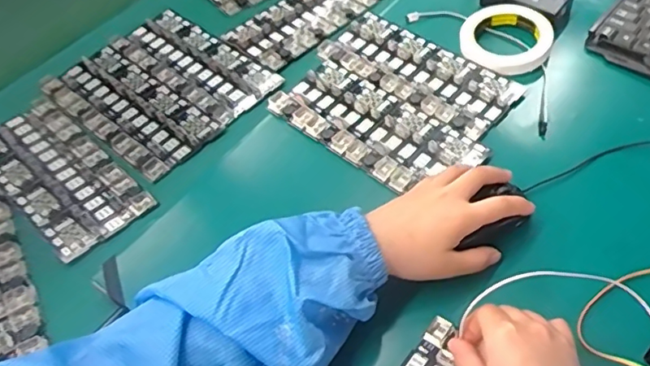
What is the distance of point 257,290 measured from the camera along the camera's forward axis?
1.336ft

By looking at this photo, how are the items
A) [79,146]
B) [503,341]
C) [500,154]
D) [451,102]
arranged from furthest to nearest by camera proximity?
[79,146] → [451,102] → [500,154] → [503,341]

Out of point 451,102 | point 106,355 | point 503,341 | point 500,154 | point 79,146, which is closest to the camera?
point 503,341

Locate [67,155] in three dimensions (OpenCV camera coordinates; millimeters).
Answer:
(-270, -27, 653)

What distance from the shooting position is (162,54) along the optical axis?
2.452 ft

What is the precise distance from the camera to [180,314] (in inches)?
16.12

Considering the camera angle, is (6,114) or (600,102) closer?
(600,102)

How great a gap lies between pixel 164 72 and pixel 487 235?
45.0 cm

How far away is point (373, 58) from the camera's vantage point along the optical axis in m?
0.656

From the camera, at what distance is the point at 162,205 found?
23.33 inches

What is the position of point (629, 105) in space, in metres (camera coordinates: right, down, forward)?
(0.323, -0.084, 0.564)

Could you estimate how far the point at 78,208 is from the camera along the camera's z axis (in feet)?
1.973

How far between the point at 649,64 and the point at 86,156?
61.8cm

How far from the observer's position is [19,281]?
557 mm

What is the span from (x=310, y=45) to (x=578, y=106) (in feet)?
1.114

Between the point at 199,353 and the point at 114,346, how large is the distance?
2.35 inches

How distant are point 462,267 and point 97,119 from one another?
458mm

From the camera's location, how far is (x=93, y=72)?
0.730m

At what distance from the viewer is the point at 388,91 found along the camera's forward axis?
61.7 centimetres

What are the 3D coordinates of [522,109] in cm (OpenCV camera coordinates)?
(21.0, -7.8, 57.9)

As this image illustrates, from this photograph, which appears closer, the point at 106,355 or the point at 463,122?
the point at 106,355

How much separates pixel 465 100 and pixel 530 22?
0.146 meters

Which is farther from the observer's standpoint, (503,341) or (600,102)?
(600,102)
